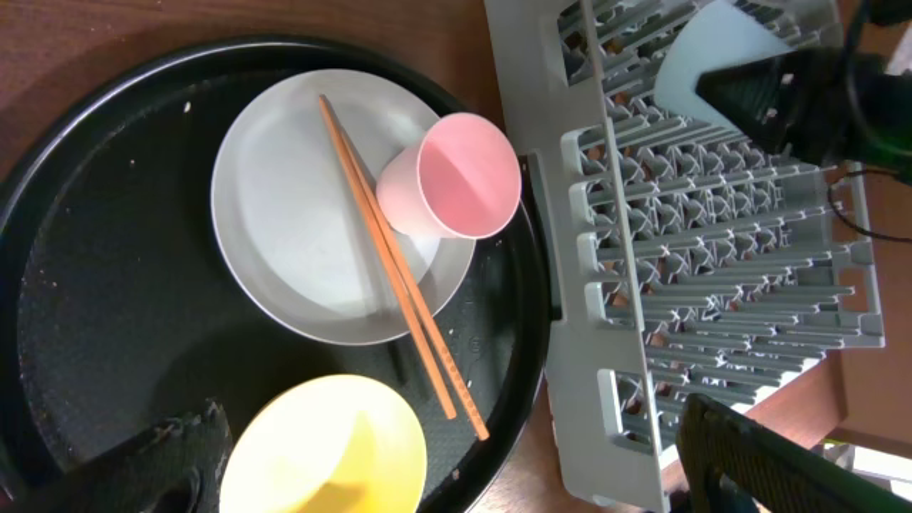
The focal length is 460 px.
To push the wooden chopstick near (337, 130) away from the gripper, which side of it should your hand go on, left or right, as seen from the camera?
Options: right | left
right
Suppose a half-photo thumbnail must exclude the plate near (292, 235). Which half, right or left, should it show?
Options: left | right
right
